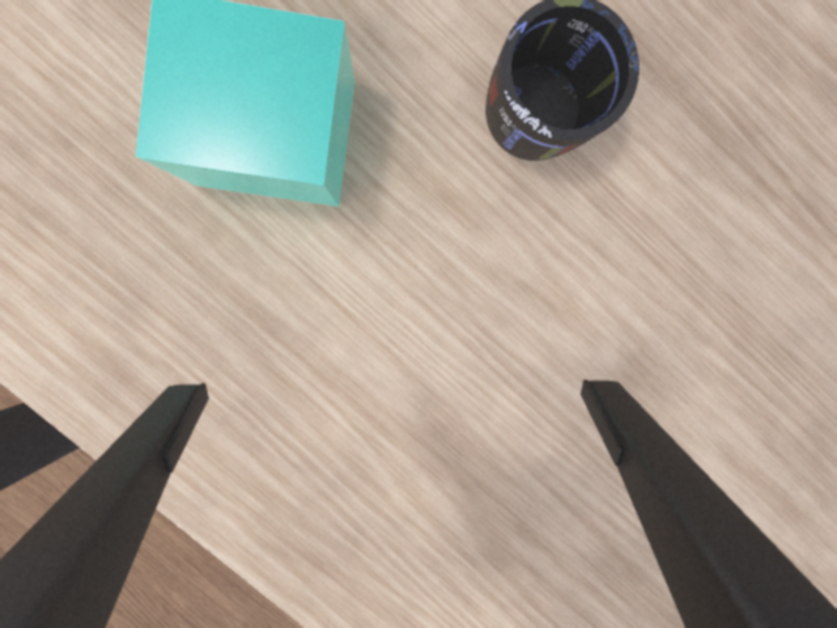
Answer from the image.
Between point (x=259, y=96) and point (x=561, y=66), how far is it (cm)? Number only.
14.6
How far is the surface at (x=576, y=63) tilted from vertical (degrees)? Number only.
5
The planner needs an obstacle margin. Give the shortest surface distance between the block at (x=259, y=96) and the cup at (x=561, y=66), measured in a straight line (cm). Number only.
6.2
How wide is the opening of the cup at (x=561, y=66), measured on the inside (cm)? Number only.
4.8
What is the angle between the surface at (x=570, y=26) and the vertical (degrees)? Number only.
1
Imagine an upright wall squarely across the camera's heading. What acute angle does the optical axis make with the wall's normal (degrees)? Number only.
85
